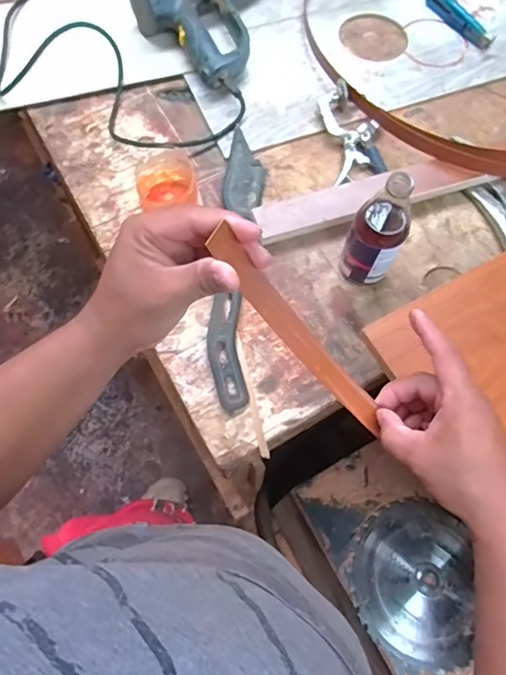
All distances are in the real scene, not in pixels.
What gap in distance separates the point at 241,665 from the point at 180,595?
0.148ft

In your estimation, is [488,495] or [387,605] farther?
[387,605]

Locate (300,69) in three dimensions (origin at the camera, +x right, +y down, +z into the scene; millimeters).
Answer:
(73, -411, 765)

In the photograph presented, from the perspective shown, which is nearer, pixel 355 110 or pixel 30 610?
pixel 30 610

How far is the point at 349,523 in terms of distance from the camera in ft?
2.67

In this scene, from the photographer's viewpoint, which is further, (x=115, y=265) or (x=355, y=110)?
(x=355, y=110)

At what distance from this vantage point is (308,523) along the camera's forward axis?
813 mm

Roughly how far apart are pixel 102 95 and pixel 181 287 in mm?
563

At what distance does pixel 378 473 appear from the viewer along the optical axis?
0.84 m

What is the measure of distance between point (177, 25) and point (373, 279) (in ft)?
1.57

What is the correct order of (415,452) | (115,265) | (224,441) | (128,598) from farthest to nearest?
(224,441) > (415,452) > (115,265) > (128,598)

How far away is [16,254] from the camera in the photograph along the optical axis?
5.148 feet

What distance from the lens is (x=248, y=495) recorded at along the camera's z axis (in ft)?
4.25

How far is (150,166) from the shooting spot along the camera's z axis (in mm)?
655

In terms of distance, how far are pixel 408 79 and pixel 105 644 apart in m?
0.83

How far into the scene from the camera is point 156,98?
2.440 ft

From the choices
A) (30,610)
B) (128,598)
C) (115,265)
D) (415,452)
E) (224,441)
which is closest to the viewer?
(30,610)

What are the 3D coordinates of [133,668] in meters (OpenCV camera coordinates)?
(-0.049, 0.135, 0.203)

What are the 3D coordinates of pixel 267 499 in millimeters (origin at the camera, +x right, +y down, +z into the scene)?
(37, 418, 1285)

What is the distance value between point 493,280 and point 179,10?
573 millimetres

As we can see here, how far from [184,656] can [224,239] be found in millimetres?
220

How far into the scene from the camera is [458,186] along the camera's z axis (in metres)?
0.67

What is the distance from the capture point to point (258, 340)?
603mm
